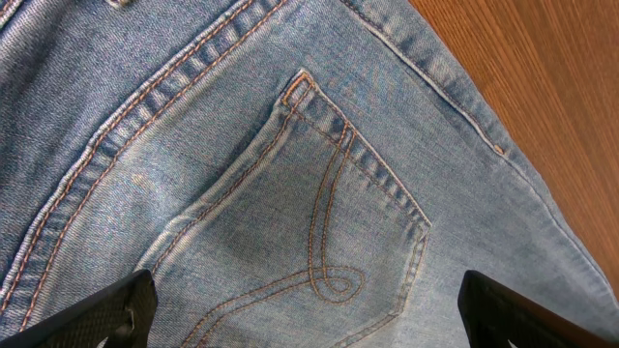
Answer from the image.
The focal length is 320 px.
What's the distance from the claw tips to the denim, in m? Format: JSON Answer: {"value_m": 0.057}
